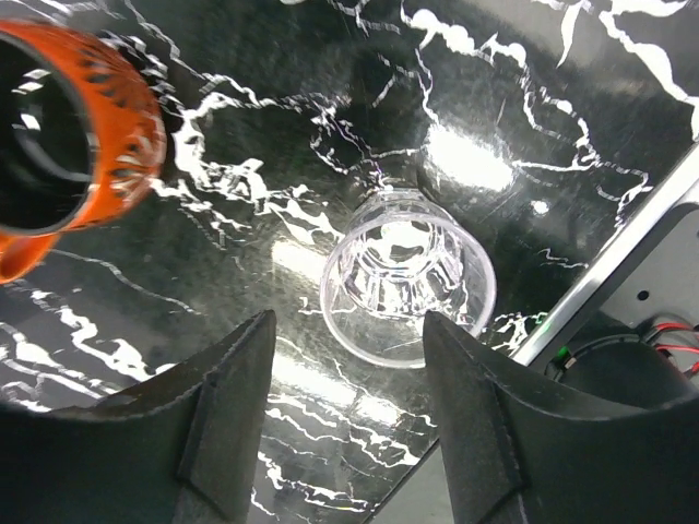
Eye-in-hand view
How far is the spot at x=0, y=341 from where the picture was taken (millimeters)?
262 mm

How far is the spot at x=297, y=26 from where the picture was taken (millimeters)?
185 mm

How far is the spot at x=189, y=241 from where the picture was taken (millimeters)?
229 mm

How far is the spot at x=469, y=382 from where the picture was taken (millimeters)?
92 mm

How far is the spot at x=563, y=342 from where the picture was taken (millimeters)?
240 mm

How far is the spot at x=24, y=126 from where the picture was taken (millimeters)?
192 mm

